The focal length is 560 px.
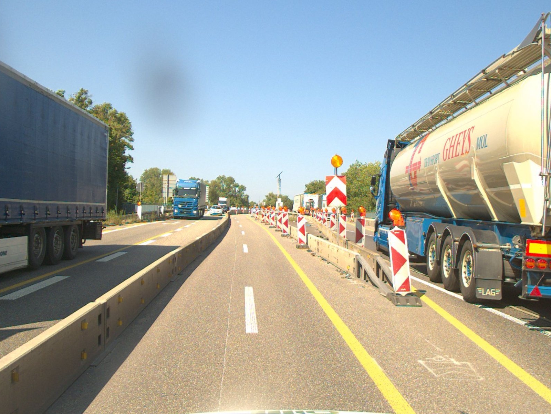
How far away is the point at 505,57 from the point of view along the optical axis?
863 cm

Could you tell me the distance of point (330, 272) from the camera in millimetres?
13298

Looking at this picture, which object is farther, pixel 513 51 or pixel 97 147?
pixel 97 147

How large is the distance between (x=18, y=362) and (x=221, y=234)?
26.0 metres

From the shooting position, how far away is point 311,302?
9063 mm

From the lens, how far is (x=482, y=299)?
8.70 m

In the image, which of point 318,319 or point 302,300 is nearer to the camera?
point 318,319

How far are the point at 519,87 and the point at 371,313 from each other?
3811 millimetres

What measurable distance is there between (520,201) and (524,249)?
113cm

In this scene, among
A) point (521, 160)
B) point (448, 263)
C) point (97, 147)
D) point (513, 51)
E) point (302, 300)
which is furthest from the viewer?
point (97, 147)

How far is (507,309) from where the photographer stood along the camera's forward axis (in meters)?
7.83

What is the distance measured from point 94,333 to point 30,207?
740cm

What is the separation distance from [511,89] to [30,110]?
9.40m

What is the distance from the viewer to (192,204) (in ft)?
188

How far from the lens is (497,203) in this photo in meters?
9.66

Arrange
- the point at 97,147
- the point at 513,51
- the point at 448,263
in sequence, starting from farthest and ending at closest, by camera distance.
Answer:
the point at 97,147
the point at 448,263
the point at 513,51

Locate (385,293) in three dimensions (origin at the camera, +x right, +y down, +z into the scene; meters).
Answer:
(1.97, 1.47, 9.99)

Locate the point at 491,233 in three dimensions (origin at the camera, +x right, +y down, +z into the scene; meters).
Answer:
(3.34, 0.38, 8.66)

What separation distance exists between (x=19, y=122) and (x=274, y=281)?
19.7ft

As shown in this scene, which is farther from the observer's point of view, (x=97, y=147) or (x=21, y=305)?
(x=97, y=147)

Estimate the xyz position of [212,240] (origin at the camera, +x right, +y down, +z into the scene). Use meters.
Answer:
(-2.55, 1.29, 22.41)

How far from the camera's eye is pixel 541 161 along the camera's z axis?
6960 millimetres

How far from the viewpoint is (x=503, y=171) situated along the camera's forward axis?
8.33 m
